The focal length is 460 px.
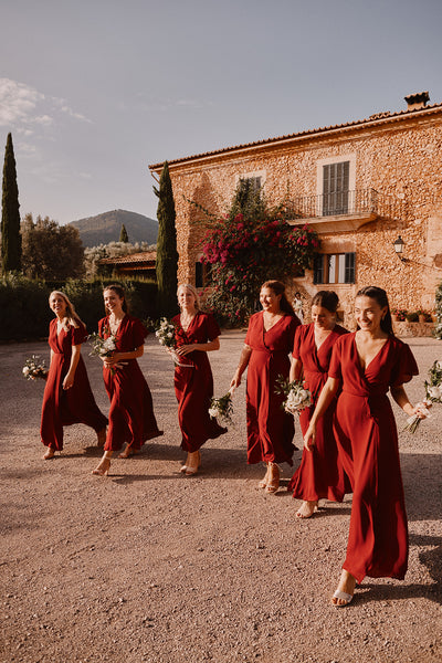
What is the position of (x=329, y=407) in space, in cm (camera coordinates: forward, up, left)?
(374, -62, -89)

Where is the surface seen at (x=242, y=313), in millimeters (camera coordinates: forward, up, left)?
(20438, 816, -964)

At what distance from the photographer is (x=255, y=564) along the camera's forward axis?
3.06 m

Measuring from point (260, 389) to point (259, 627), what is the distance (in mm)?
2214

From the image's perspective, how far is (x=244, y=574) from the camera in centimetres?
295

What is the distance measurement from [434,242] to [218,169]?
10294mm

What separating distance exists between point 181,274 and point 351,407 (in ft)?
68.5

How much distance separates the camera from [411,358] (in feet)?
9.40

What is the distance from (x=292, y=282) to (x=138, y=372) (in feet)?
50.8

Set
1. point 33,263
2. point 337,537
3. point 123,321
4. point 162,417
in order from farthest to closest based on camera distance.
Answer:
point 33,263
point 162,417
point 123,321
point 337,537

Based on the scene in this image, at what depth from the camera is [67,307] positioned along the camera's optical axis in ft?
17.6

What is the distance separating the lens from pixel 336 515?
149 inches

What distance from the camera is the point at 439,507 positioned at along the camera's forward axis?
387cm

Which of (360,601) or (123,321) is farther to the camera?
(123,321)

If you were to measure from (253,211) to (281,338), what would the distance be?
1666 centimetres

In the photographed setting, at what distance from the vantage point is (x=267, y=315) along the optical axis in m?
4.46

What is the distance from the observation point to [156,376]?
1008cm

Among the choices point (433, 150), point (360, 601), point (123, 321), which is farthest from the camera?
point (433, 150)

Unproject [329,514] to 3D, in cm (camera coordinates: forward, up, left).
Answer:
(381, -153, -91)

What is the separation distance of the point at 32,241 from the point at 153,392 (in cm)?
2667

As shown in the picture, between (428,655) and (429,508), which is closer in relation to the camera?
(428,655)

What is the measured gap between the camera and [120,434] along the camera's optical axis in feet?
15.8

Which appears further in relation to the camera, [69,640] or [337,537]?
[337,537]
